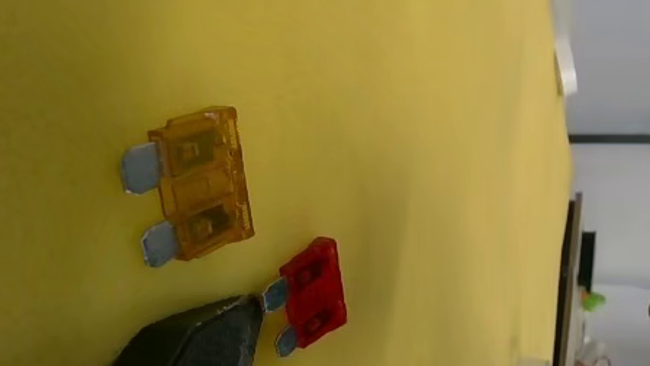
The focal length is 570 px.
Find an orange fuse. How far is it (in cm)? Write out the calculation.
Pixel: (193, 186)
Edge pixels: (170, 119), (212, 252)
Size in pixels = sqrt((212 - 170)^2 + (252 - 119)^2) = 139 px
Actual size: about 2.0 cm
Distance from the camera = focal length * actual size / size in pixels = 570 * 2.0 / 139 = 8.2 cm
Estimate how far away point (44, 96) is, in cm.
6.4
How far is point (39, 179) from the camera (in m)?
0.064
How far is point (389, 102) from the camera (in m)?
0.153
